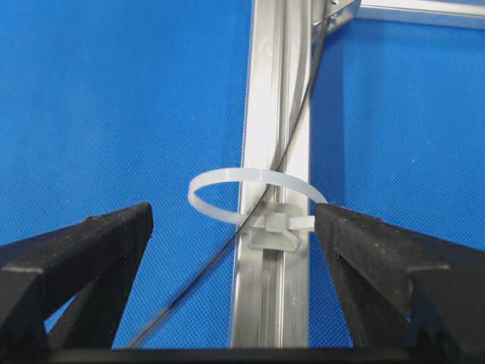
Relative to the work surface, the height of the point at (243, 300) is 2.6 cm.
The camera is 21.5 cm above the work surface.
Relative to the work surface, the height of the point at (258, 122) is 2.8 cm.
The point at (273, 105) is 2.6 cm above the work surface.
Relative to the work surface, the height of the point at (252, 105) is 2.8 cm.
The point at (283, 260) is 2.8 cm above the work surface.
